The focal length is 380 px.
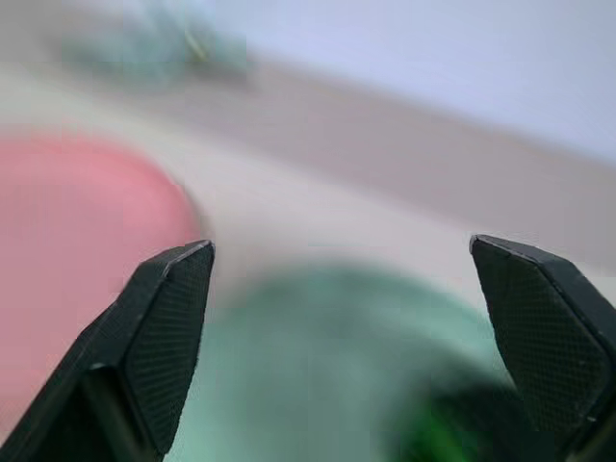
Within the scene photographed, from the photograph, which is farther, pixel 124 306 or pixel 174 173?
pixel 174 173

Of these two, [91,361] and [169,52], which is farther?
[169,52]

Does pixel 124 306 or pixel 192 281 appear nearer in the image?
pixel 124 306

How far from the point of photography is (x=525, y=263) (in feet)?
0.25

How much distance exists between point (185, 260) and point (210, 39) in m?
0.44

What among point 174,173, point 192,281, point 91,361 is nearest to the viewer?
point 91,361

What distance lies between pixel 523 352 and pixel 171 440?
0.237ft

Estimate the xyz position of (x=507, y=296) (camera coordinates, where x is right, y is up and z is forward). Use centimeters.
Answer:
(4.6, -1.5, 8.4)

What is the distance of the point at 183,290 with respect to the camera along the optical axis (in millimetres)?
79

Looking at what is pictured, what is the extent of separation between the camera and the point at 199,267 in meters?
0.09

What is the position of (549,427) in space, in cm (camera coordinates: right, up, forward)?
(4.5, -3.6, 6.9)

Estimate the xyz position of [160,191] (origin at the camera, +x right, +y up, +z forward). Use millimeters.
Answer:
(-100, 28, 265)

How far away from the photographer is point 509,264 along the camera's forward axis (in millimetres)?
83

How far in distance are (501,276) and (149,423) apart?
0.08m

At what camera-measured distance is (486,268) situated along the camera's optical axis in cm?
9.4

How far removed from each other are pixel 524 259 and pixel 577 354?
21 mm

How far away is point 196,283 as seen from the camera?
0.291 feet

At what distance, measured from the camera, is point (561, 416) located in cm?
6.6

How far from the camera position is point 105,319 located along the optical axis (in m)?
0.06

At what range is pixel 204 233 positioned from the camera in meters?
0.26

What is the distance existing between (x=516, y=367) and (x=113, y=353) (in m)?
0.08

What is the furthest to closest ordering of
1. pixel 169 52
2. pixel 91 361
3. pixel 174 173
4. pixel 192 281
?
pixel 169 52, pixel 174 173, pixel 192 281, pixel 91 361

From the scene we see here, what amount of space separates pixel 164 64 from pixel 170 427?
1.415ft
